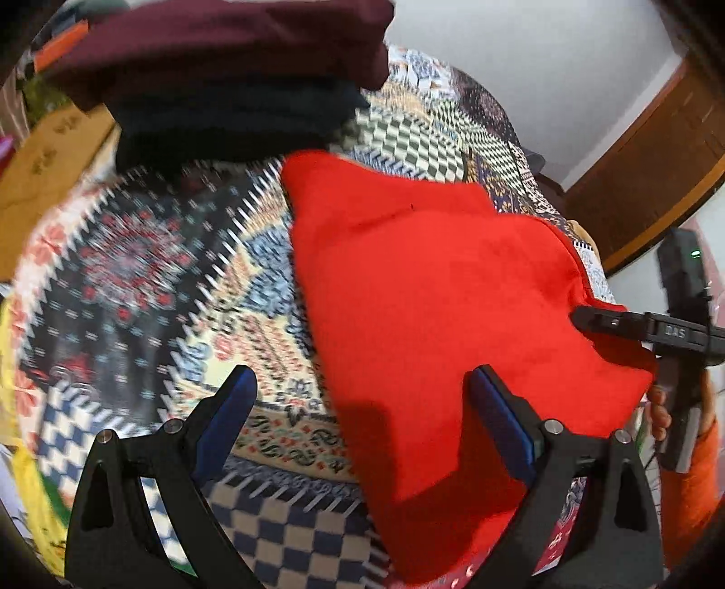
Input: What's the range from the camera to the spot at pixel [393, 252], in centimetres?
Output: Roughly 14.7 cm from the viewpoint.
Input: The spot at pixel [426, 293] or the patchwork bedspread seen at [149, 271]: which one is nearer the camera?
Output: The spot at pixel [426, 293], I think.
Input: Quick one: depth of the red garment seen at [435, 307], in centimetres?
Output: I'd estimate 13.2 cm.
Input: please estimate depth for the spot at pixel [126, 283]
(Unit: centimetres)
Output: Approximately 15.3 cm.
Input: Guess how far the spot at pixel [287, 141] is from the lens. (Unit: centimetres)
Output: Its depth is about 20.5 cm.
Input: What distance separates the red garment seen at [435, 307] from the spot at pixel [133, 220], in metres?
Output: About 0.243 m.
